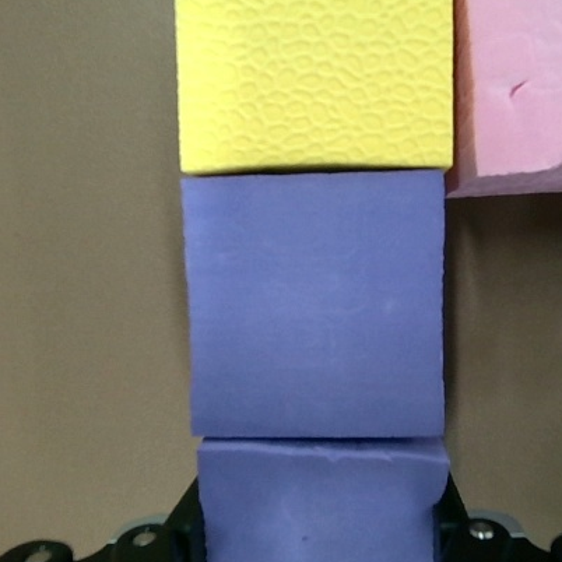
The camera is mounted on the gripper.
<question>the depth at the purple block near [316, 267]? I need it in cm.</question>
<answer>11.9 cm.</answer>
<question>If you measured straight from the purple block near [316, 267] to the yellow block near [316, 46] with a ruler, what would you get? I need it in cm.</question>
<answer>4.7 cm.</answer>
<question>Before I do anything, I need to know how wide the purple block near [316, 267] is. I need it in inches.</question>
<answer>2.2 in.</answer>
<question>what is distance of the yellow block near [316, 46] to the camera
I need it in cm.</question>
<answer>11.5 cm.</answer>
